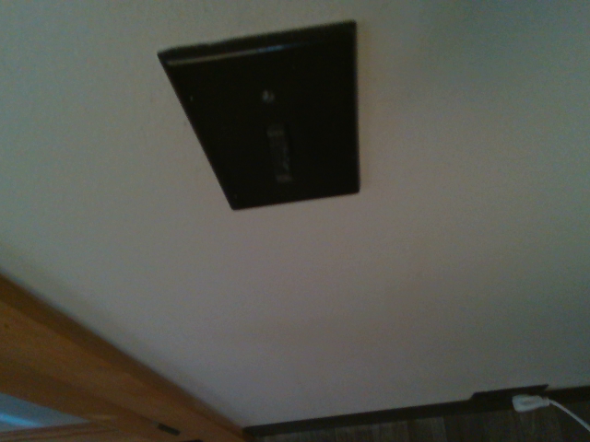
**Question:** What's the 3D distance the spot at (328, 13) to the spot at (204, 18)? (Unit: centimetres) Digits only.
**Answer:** 4.1

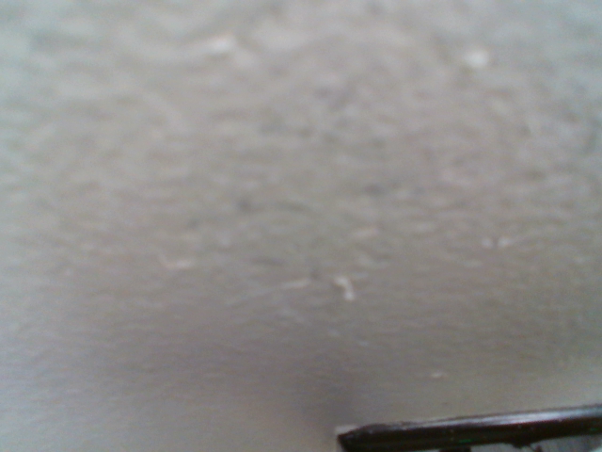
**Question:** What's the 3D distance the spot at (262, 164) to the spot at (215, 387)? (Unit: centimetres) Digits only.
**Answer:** 6.0

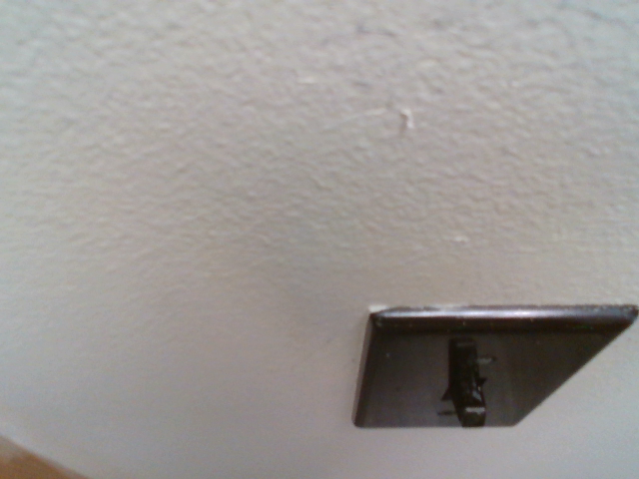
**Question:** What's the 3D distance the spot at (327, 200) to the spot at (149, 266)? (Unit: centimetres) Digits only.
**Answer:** 4.7

